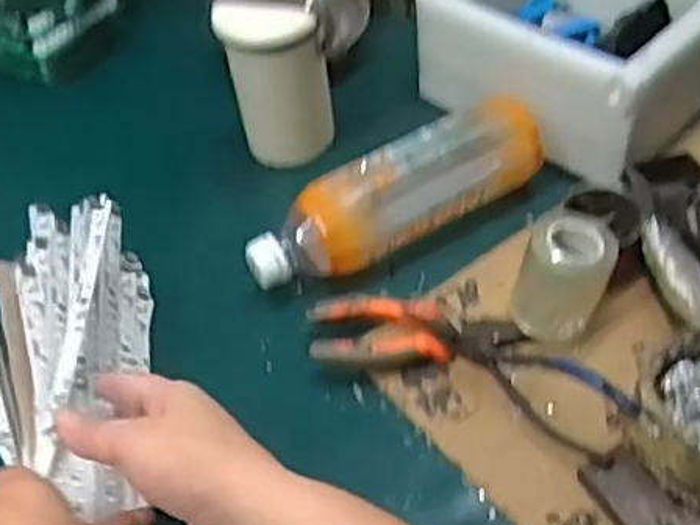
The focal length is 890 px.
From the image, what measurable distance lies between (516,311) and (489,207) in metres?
0.11

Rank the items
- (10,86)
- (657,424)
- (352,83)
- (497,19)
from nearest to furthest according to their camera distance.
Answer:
(657,424) → (497,19) → (352,83) → (10,86)

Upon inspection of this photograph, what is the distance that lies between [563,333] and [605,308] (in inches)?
2.21

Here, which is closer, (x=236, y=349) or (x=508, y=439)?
(x=508, y=439)

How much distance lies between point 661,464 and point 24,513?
32.8 cm

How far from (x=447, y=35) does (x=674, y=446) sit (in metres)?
0.35

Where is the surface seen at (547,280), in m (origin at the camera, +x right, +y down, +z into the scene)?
(0.118, 0.012, 0.530)

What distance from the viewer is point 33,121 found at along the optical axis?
83.8cm

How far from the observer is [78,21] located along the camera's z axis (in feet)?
2.52

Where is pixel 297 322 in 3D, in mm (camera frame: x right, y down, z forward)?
(-35, 42, 600)

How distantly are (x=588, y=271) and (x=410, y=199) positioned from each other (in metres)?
0.14

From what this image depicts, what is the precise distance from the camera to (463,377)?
552 mm

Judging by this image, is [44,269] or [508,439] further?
[44,269]

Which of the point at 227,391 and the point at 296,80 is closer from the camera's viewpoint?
the point at 227,391

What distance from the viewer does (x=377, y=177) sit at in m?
0.59

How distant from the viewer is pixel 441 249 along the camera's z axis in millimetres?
632

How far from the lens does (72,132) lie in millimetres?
827

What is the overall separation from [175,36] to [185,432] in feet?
1.89

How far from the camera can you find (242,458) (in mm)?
384

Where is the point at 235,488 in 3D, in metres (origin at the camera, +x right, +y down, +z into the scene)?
(-0.049, 0.098, 0.376)

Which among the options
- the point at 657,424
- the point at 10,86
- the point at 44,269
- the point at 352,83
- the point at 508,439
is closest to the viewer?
the point at 657,424

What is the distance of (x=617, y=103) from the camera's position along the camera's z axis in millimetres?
590

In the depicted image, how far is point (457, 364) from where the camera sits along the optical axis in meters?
0.56
